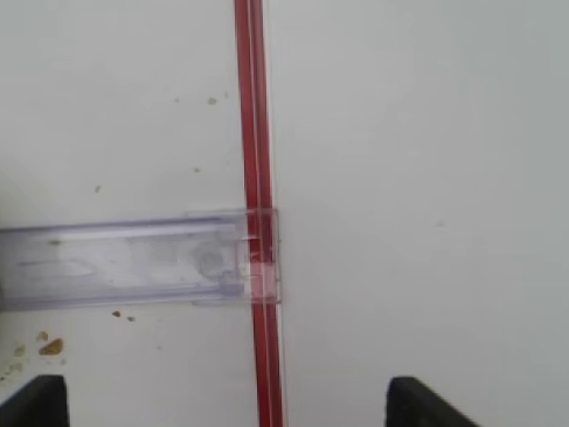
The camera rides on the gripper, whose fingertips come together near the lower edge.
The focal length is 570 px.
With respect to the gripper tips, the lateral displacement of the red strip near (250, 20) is 0.4 inches to the right.
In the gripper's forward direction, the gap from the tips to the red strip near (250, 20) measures 5.1 inches.
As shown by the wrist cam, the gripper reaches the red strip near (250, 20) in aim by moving up.
